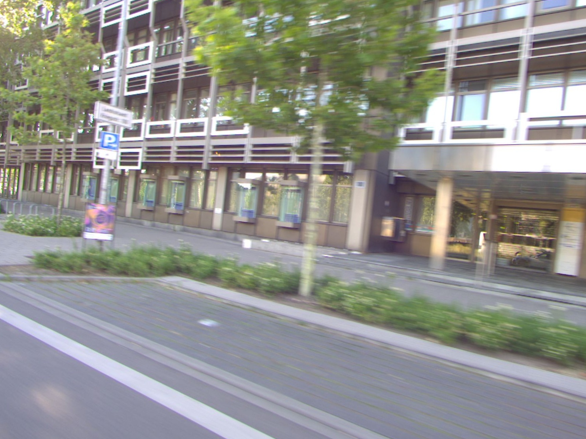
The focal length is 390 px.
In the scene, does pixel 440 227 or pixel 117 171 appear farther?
pixel 117 171

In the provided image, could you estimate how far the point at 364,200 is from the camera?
14.8 metres

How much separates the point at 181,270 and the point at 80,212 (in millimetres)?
21601

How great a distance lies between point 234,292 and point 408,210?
11.5 m

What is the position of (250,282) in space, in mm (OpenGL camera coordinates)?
(-819, -1163, -7529)

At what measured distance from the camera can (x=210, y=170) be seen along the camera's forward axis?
20.3 metres

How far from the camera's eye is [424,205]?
16.8 meters

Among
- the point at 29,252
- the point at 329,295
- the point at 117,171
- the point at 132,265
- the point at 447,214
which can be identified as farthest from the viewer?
the point at 117,171

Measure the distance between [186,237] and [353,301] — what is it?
13.3 m

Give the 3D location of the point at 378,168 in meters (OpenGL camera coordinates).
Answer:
(3.28, 1.89, -14.89)

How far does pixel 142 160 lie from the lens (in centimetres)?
2131

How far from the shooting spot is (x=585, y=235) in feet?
42.8

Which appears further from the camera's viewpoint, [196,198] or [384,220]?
[196,198]

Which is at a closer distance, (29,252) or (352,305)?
(352,305)

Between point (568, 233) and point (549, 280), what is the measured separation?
3357 millimetres

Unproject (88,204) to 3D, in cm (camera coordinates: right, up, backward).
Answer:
(-1339, 93, -2629)

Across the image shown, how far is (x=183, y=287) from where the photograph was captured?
24.2 feet

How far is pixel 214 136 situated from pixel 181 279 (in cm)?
1129

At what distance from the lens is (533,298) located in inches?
353

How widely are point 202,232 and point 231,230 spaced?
2008mm

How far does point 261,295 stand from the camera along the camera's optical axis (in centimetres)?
732

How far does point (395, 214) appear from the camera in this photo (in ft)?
54.7

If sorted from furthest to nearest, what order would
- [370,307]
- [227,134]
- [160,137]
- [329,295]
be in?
1. [160,137]
2. [227,134]
3. [329,295]
4. [370,307]
